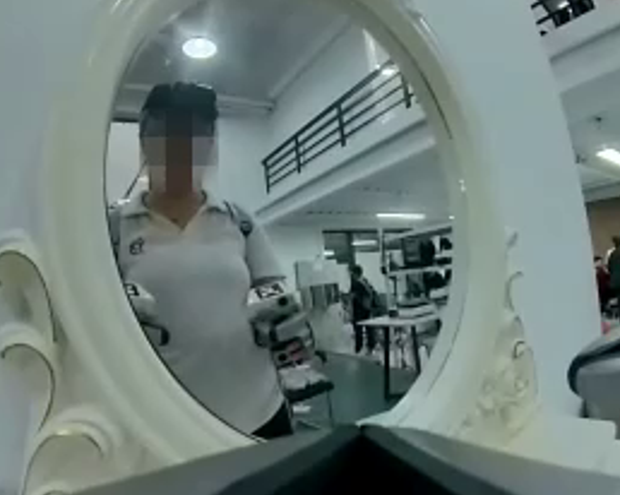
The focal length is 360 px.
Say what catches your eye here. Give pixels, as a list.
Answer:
- oval mirror (258,234)

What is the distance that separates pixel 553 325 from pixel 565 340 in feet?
0.278

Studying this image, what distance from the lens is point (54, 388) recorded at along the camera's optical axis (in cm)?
23.0

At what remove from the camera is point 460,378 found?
43.0 centimetres

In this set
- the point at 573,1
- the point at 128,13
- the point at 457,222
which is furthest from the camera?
the point at 573,1

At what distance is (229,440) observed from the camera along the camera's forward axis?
0.927ft

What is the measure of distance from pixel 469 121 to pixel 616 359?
0.465m

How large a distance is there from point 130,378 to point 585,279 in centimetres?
106.4

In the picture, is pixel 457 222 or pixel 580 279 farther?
pixel 580 279

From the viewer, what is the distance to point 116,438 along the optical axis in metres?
0.242

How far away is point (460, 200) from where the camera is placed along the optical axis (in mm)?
543

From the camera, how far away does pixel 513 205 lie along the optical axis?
594mm

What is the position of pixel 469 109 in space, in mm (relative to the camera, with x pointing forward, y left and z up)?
(533, -257, 228)

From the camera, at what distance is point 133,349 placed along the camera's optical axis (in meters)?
0.259

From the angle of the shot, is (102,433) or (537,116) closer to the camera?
(102,433)

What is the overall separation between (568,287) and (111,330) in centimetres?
89.9

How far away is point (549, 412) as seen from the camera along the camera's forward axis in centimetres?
58.6

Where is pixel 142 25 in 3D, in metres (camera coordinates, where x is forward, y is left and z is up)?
(0.298, 0.160, 0.206)
